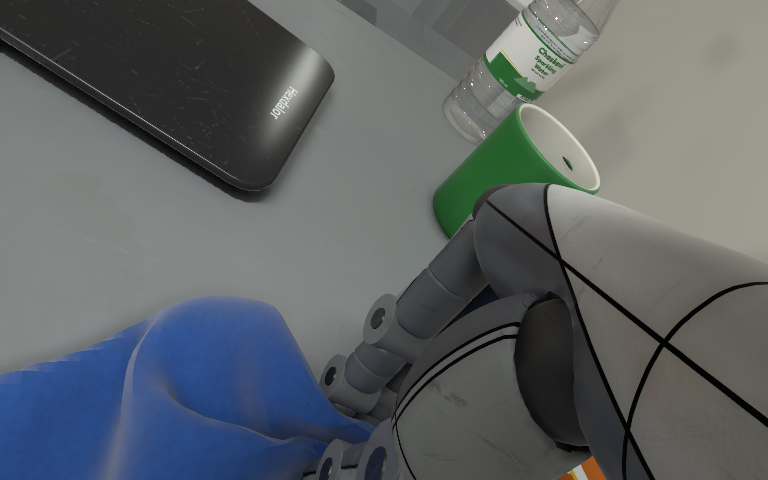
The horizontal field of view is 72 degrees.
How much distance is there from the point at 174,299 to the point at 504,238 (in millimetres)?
174

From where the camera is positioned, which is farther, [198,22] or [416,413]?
[198,22]

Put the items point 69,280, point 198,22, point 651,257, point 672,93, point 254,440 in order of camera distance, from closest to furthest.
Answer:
point 651,257 < point 254,440 < point 69,280 < point 198,22 < point 672,93

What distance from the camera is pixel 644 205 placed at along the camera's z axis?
0.430 m

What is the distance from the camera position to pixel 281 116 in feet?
1.072

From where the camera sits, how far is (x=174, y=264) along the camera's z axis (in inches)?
9.65

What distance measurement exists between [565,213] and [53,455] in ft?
0.576

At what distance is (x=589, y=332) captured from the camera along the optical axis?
2.97 inches

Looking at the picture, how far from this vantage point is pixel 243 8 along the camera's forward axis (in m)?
0.372

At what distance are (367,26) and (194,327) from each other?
419 millimetres

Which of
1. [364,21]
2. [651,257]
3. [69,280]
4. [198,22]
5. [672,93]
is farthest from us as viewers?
[364,21]

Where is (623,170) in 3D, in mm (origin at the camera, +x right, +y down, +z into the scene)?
(212, -61, 464)

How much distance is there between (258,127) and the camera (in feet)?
1.010

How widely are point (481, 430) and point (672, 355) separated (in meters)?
0.035

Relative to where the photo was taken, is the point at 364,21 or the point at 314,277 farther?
the point at 364,21

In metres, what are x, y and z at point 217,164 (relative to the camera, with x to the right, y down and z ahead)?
(-0.086, -0.039, 0.272)

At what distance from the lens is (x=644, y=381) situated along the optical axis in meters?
0.064

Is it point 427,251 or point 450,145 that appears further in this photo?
point 450,145

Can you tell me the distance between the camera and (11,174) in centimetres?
22.4

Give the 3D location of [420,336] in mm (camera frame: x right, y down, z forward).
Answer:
(11, 29, 155)

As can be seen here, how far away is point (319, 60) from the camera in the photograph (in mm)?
393

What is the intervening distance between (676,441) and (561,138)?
1.188 feet

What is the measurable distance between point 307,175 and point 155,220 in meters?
0.109
